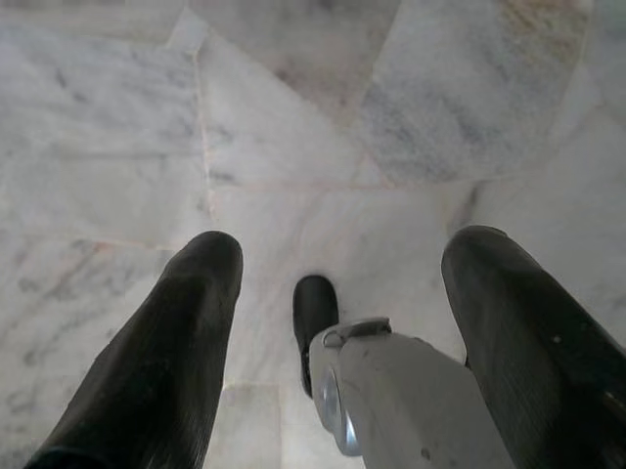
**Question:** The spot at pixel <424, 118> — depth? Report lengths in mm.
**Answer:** 660 mm

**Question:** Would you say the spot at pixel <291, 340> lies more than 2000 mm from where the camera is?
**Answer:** no

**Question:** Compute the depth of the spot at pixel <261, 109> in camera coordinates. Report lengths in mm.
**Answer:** 644 mm

